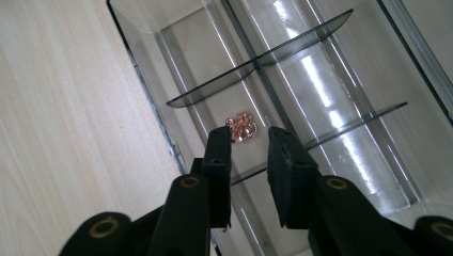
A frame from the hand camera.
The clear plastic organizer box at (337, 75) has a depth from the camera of 15.1 cm.
